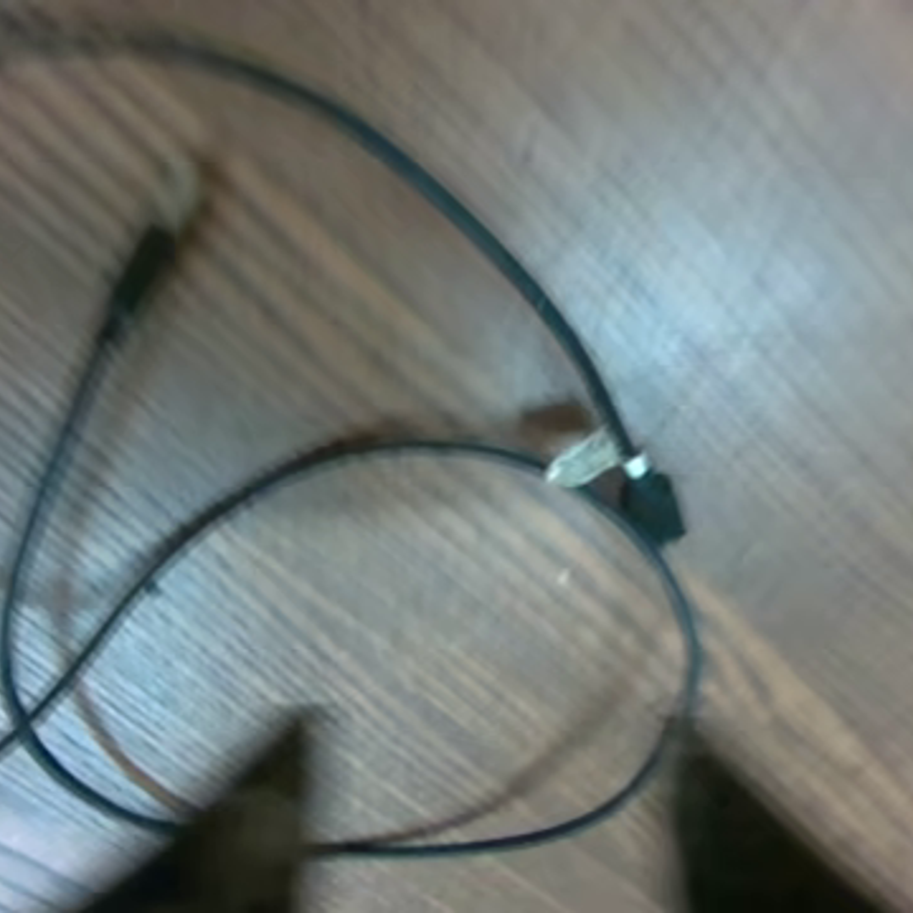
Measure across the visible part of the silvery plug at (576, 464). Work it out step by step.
Real span ≈ 1.7 cm
Endpoints: (549, 481), (614, 443)
Span in pixels = sqrt((614 - 549)^2 + (481 - 443)^2) = 75 px
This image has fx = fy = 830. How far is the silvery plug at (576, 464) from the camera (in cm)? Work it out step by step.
Distance = focal length * real span / span in pixels = 830 * 1.7 / 75 = 18.8 cm
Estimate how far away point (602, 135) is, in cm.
16.7
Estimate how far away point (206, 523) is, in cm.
18.7
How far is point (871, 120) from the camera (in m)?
0.17
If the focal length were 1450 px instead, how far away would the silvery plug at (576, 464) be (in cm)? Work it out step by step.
Distance = focal length * real span / span in pixels = 1450 * 1.7 / 75 = 32.9 cm
